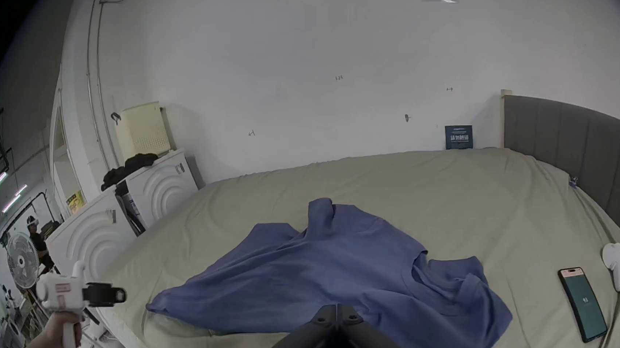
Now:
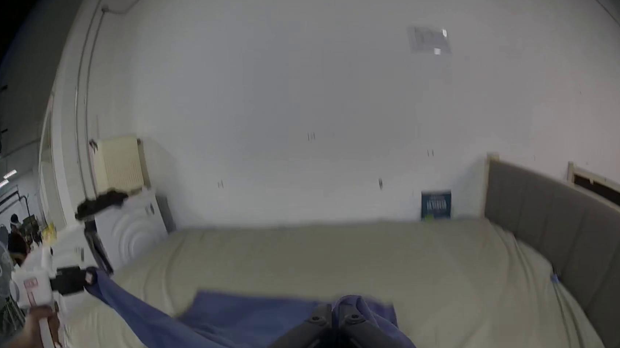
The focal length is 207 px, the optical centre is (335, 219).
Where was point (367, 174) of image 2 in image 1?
[393, 109]
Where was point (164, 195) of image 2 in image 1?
[192, 155]
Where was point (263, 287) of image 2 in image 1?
[313, 198]
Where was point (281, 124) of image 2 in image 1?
[309, 70]
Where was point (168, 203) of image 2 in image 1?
[196, 162]
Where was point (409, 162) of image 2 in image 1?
[431, 97]
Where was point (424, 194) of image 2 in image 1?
[447, 128]
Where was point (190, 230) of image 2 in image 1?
[222, 181]
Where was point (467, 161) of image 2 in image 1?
[483, 97]
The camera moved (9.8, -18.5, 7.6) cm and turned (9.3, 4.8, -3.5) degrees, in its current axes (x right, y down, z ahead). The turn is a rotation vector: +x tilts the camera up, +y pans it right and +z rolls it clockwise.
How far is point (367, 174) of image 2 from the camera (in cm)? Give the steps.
In image 1: (393, 109)
Lens distortion: too large to triangulate
Depth ≈ 105.6 cm
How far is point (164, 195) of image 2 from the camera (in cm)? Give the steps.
In image 1: (192, 155)
Lens distortion: too large to triangulate
Depth ≈ 130.3 cm
